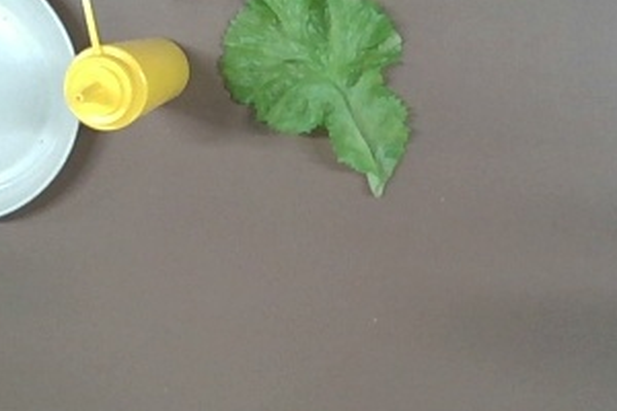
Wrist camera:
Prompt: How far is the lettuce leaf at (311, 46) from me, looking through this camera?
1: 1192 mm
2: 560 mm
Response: 2

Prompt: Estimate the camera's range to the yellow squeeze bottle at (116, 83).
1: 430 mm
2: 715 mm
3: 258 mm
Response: 1

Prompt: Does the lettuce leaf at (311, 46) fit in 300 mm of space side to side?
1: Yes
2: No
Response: 1

